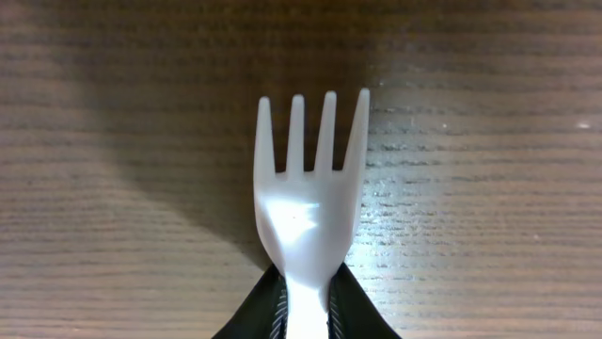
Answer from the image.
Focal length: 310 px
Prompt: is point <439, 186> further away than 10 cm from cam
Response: no

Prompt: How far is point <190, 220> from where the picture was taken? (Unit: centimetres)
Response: 8.4 cm from the camera.

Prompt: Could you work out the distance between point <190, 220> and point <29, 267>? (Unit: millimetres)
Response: The distance is about 59 mm.

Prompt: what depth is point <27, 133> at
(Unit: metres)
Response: Roughly 0.066 m.

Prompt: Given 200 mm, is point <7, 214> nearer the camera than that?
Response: yes

